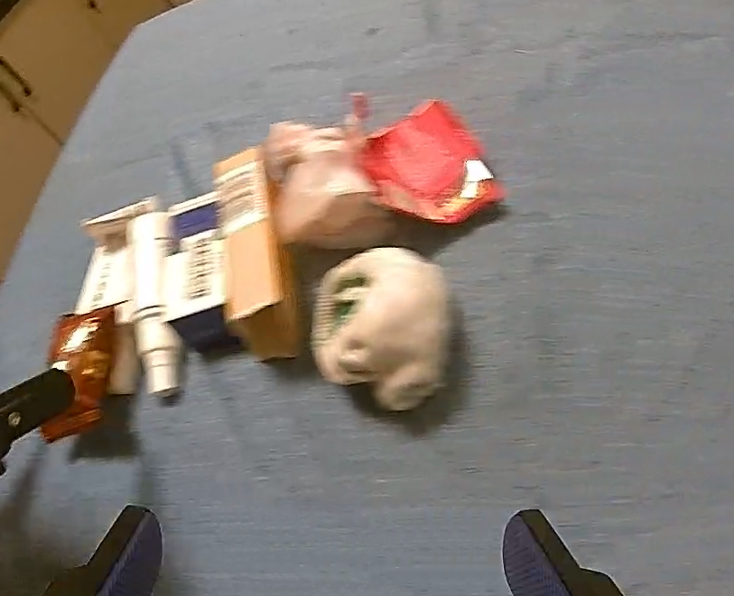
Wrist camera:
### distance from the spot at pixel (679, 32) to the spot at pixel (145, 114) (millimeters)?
roughly 424 mm

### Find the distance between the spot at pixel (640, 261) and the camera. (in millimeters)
roughly 237 mm

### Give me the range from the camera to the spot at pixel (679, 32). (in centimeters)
roughly 31.4 cm

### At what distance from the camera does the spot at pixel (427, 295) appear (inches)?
roughly 7.9 in

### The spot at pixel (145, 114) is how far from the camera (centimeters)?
roughly 43.3 cm

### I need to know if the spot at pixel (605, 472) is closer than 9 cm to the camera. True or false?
false

